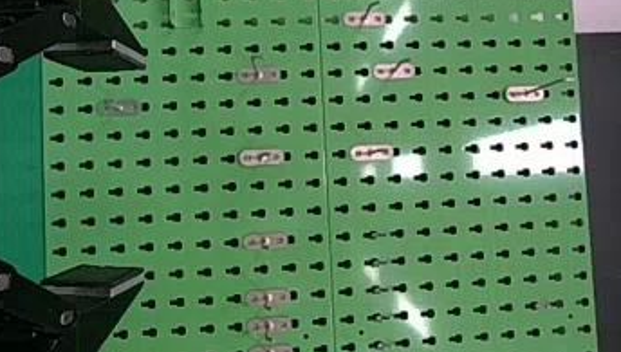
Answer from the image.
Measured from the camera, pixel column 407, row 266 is 792 mm away.
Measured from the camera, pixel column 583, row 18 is 1442 mm away.
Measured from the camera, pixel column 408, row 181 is 806 mm away.
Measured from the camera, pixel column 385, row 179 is 803 mm away.
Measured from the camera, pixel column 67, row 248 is 776 mm away.
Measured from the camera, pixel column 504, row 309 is 808 mm away.
